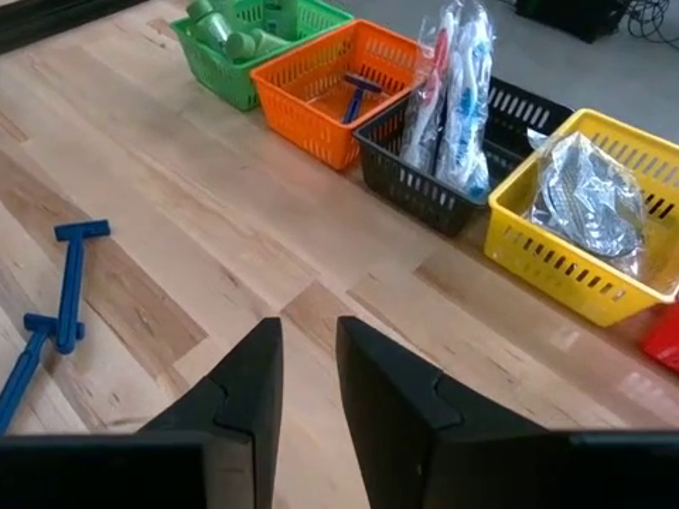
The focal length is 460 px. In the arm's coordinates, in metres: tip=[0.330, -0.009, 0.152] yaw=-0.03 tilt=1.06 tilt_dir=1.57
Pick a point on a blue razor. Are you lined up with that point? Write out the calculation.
Blue razor: pixel (355, 96)
Spot straight below the gripper: (309, 494)
Offset right in the picture ≈ 0.062 m
Offset up in the picture ≈ 0.355 m
Picture right, in the arm's axes = (cos(yaw), sin(yaw)) = (cos(-0.03), sin(-0.03)) = (1.000, -0.030)
Picture up, in the arm's axes = (-sin(yaw), cos(yaw)) = (0.030, 1.000)
Move = offset right * picture right + offset up * picture up = 0.062 * (1.000, -0.030) + 0.355 * (0.030, 1.000) = (0.073, 0.353) m
Target = tip + move = (0.330, -0.009) + (0.073, 0.353) = (0.403, 0.344) m
Distance to move = sqrt(0.073^2 + 0.353^2) = 0.360 m
Lined up (within 0.02 m)? 0.360 >= 0.02, so no
